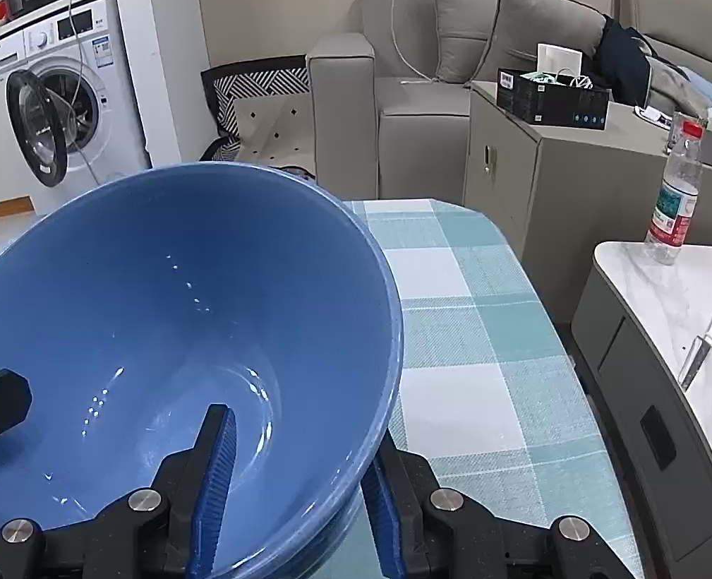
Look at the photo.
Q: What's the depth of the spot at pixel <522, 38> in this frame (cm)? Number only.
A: 115.4
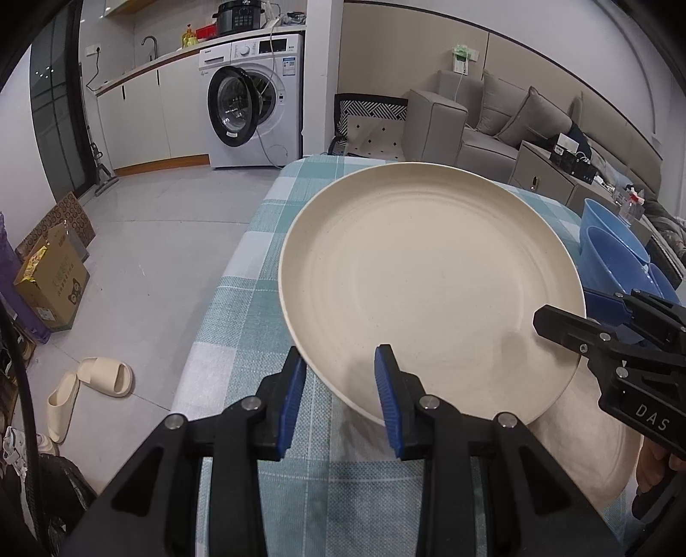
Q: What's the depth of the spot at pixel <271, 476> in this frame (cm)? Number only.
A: 12.3
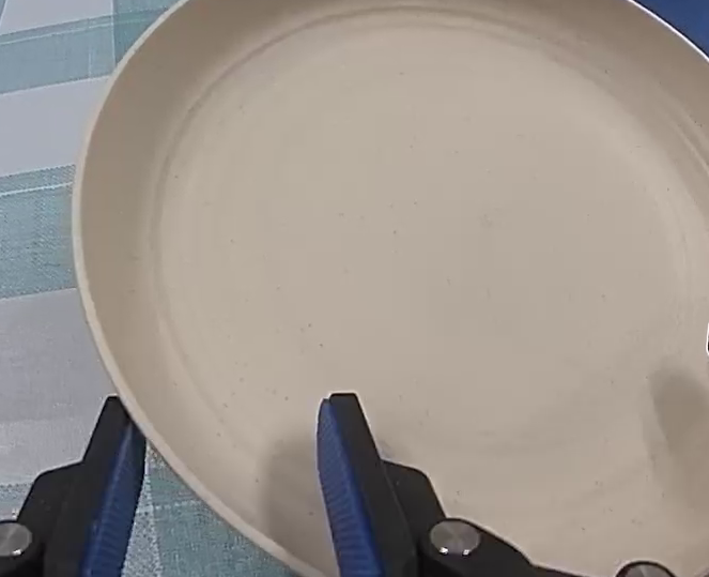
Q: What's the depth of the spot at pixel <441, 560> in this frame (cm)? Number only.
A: 7.8
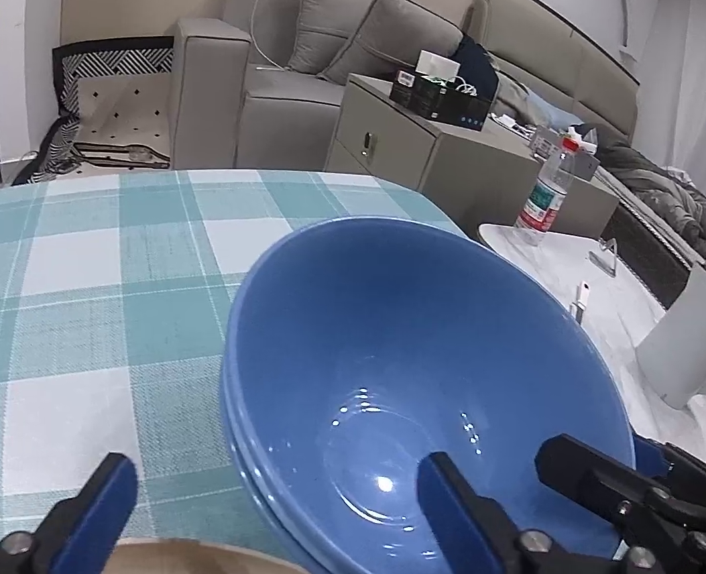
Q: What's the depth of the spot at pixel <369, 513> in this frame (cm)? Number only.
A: 16.1
